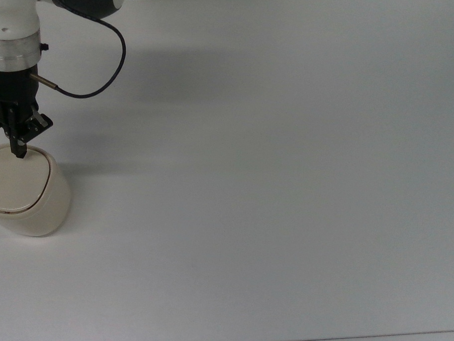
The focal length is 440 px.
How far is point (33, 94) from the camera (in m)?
0.635
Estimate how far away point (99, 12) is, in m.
0.596
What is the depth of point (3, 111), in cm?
66.1
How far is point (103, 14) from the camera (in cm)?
60.6
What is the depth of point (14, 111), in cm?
64.5
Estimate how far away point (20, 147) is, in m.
0.708
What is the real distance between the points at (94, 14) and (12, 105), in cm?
18.4
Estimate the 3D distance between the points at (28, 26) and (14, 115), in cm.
14.9
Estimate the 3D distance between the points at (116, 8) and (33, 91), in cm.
16.7
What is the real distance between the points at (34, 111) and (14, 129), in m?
0.049
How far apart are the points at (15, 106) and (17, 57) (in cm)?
10.1
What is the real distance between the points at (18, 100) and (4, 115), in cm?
6.3
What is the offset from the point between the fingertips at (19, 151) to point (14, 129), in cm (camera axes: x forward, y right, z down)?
-6.0, 1.9, -3.2
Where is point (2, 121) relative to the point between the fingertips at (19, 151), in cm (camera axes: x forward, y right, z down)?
-5.7, 0.0, -4.3
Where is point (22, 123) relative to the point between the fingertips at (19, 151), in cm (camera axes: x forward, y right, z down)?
-6.1, 3.2, -4.0
